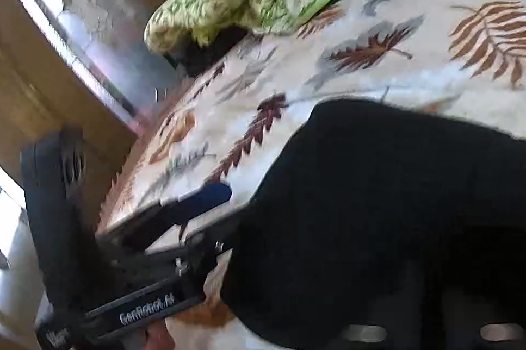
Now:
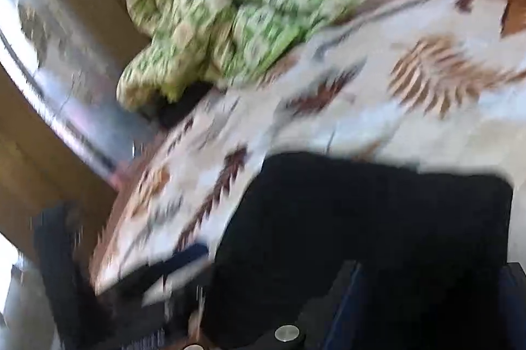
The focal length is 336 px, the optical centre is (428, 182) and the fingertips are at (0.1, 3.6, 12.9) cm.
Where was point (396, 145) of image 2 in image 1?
[461, 109]
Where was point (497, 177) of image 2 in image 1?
out of view
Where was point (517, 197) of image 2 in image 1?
out of view
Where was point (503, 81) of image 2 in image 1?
out of view
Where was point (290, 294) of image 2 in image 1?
[339, 260]
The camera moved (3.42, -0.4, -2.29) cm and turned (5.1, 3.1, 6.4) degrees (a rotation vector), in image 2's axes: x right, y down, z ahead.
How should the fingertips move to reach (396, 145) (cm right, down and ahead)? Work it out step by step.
Match in image 1: (461, 109)
Lens distortion: small
Without the rotation = (461, 109) rotated by (-5.1, -3.1, -6.4) degrees = (436, 138)
Parallax in x = 436 - 396 = 40 px
Pixels from centre = 436 - 428 = 8 px
Depth = (focal length * move right - pixels from centre * move ahead) / parallax = (336 * 3.42 - 8 * (-2.29)) / 40 = (1149.12 - (-18.32)) / 40 = 1167.44 / 40 = 29.2 cm
Right of the camera = (x - centre x) * depth / focal length = (396 - 428) * 29.2 / 336 = -2.8 cm
Down from the camera = (y - centre y) * depth / focal length = (145 - 182) * 29.2 / 336 = -3.2 cm
Offset = (right, down, depth) - fingertips = (-2.8, -3.2, 29.2) - (0.1, 3.6, 12.9) = (-2.9, -6.8, 16.3) cm
Between the fingers? no
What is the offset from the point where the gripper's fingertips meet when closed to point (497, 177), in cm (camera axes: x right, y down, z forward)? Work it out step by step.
Match in image 1: out of view, so can't triangulate
Depth: about 19.6 cm
Right of the camera = (x - centre x) * depth / focal length = (497 - 428) * 19.6 / 336 = 4.0 cm
Down from the camera = (y - centre y) * depth / focal length = (177 - 182) * 19.6 / 336 = -0.3 cm
Offset = (right, down, depth) - fingertips = (4.0, -0.3, 19.6) - (0.1, 3.6, 12.9) = (3.9, -3.9, 6.7) cm
Between the fingers? no
